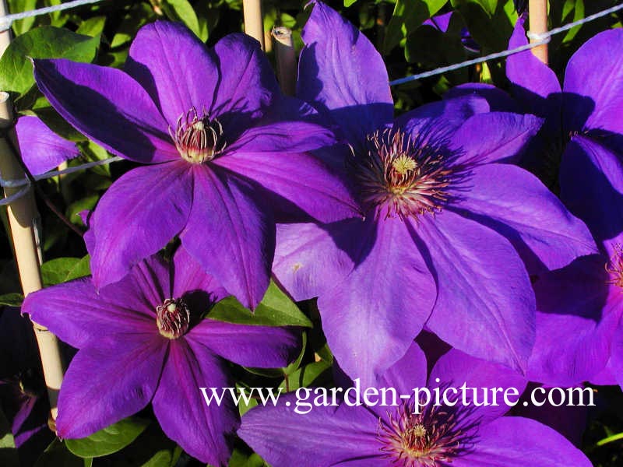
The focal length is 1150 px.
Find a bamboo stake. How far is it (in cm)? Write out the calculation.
Location: (285, 60)
Edge pixels: (281, 26), (290, 95)
Apparent size = sqrt((290 - 281)^2 + (95 - 26)^2) = 70 px
Actual size ≈ 3.4 cm
Depth = focal length * actual size / apparent size = 1150 * 3.4 / 70 = 55.9 cm
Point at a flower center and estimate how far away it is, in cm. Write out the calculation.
Location: (403, 174)
Edge pixels: (355, 158), (446, 189)
Apparent size = sqrt((446 - 355)^2 + (189 - 158)^2) = 96 px
Actual size ≈ 4.5 cm
Depth = focal length * actual size / apparent size = 1150 * 4.5 / 96 = 53.9 cm
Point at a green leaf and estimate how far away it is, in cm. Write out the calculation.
Location: (263, 312)
Edge pixels: (210, 310), (311, 321)
Apparent size = sqrt((311 - 210)^2 + (321 - 310)^2) = 102 px
Actual size ≈ 4.7 cm
Depth = focal length * actual size / apparent size = 1150 * 4.7 / 102 = 53.0 cm
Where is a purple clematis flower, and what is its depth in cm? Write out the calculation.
Location: (195, 155)
Edge pixels: (34, 61), (333, 220)
Apparent size = sqrt((333 - 34)^2 + (220 - 61)^2) = 339 px
Actual size ≈ 14.3 cm
Depth = focal length * actual size / apparent size = 1150 * 14.3 / 339 = 48.5 cm
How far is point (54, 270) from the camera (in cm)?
59.6
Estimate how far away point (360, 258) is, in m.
0.521
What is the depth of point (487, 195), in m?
0.538
